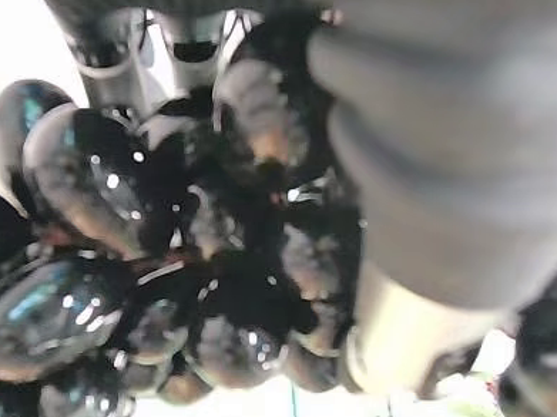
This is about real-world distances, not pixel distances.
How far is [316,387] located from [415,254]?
4.7cm

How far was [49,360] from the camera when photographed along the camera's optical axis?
0.074 m

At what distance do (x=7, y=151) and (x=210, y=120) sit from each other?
0.041m

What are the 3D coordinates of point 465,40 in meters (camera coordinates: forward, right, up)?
(0.045, 0.017, 0.015)

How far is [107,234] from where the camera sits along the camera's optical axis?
3.17 inches

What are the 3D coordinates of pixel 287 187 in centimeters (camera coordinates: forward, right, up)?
(8.4, 0.1, 0.4)

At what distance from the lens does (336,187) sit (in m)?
0.086

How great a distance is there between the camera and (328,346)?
8.7 centimetres

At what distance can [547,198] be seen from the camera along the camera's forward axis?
4.9cm

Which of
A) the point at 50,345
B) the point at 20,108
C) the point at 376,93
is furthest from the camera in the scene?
the point at 20,108

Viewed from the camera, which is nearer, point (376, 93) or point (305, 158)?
point (376, 93)

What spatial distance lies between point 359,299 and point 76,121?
0.058 metres

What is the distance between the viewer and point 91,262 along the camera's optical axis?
0.267ft

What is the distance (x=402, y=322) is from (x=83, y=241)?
5.9 cm

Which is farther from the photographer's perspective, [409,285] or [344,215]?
[344,215]

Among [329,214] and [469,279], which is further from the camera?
[329,214]

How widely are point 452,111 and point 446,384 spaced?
0.171 feet

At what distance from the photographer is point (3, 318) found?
72 mm

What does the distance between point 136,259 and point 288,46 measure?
0.153 feet

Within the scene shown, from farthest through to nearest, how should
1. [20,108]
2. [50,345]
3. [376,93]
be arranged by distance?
[20,108]
[50,345]
[376,93]

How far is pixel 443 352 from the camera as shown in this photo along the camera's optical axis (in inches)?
2.75

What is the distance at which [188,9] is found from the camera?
0.238 feet

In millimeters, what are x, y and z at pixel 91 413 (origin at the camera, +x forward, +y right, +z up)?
(79, -36, -39)
